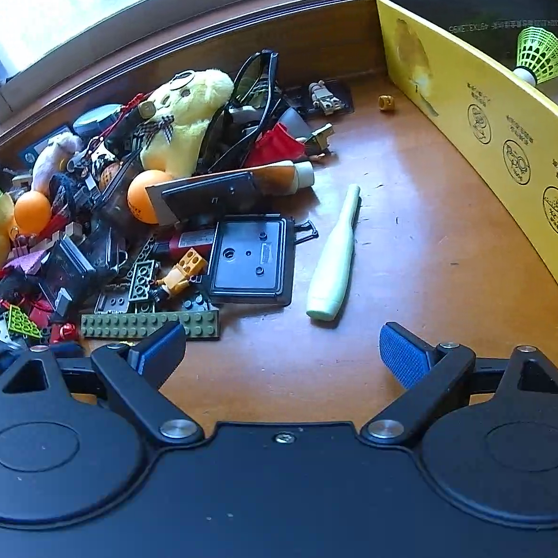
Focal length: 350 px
1. For someone standing across from the camera and looking straight back at it, is the green shuttlecock to the right or left of the pale green pin? Return JSON.
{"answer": "left"}
2. Held up as a printed transparency and seen from its printed side, which side of the yellow plush would the pale green pin be on, right or left? Return JSON.
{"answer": "right"}
3. If someone pokes the left side of the yellow plush from the camera's perspective, does it slide farther or closer with respect to the green shuttlecock? Return JSON.
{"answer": "closer"}
4. Suppose you tipped the photo onto its side so its top edge faced right. Which of the pale green pin or the yellow plush would sit nearer the right edge? Return JSON.
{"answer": "the yellow plush"}
